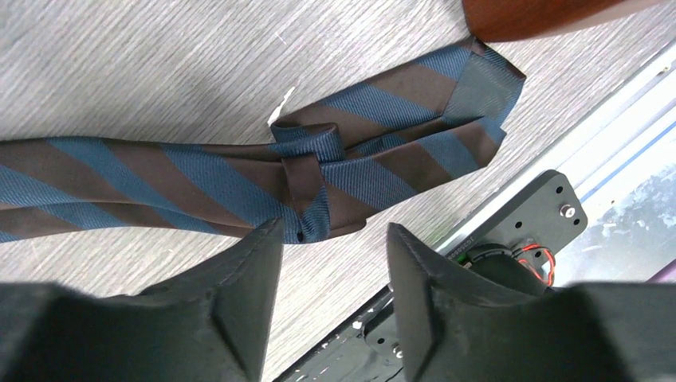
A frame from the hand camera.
camera-to-pixel (48, 85) distance = 16.7 centimetres
camera range to pixel (98, 102) = 17.5 centimetres
pixel (213, 294) observed depth = 7.4 centimetres
pixel (98, 130) depth estimate = 17.9 centimetres
pixel (213, 294) → pixel (98, 130) length = 15.5 centimetres
pixel (279, 302) → pixel (98, 102) length = 16.7 centimetres
